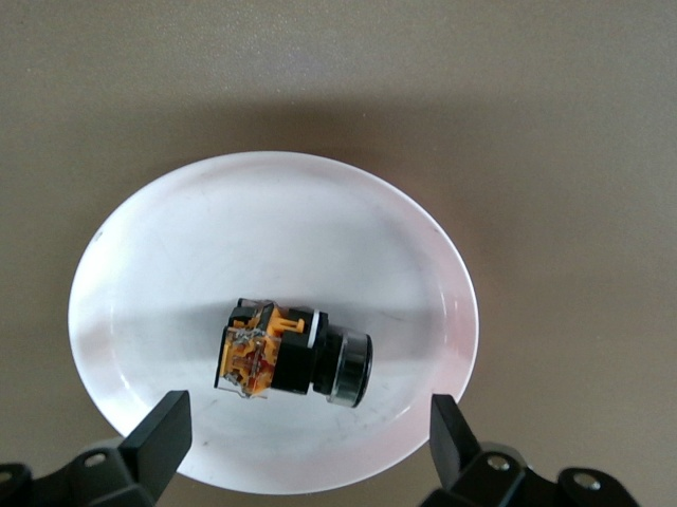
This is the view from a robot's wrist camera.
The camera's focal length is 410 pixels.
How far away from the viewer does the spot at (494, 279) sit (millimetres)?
201 millimetres
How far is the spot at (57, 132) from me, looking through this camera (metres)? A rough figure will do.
0.16 metres
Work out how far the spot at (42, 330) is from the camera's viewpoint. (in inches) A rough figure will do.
8 inches
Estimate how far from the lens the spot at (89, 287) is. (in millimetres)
176 millimetres
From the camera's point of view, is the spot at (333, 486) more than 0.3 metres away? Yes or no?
no
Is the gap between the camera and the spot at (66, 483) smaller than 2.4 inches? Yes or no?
no
